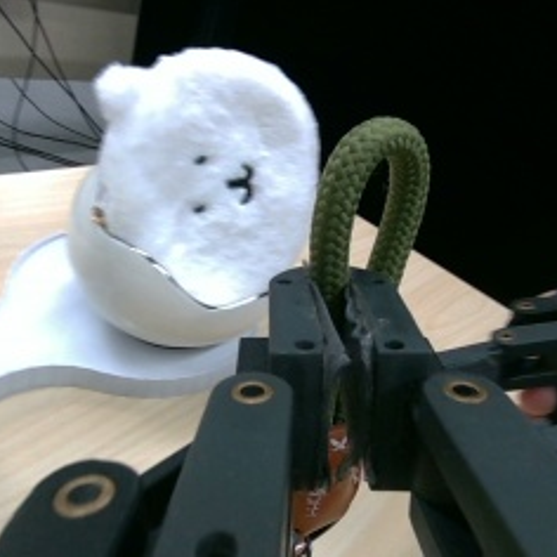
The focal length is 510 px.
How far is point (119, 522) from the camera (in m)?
0.052
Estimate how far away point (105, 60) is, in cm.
167.7
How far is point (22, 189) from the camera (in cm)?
44.3
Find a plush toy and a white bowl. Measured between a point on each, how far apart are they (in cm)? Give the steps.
Plush toy: pixel (206, 173), depth: about 28.3 cm
White bowl: pixel (138, 296), depth: about 26.3 cm
Difference in the image plane: about 7.4 cm
Depth difference = 28.3 - 26.3 = 2.0 cm
Distance = sqrt(difference in the image plane^2 + depth difference^2) = sqrt(7.4^2 + 2.0^2) = 7.7 cm
